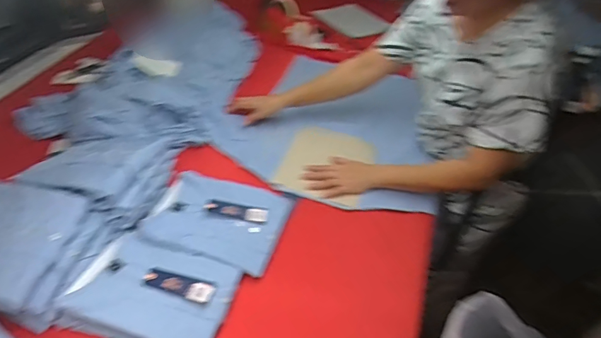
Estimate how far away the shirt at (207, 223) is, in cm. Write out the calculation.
Edge pixels: (161, 199), (278, 239)
Physical span: about 25.6 cm
Span in the image = sqrt((278 - 161)^2 + (239 - 199)^2) = 124 px
Focal length: about 440 px
Depth = focal length * physical span / span in the image = 440 * 25.6 / 124 = 90.8 cm
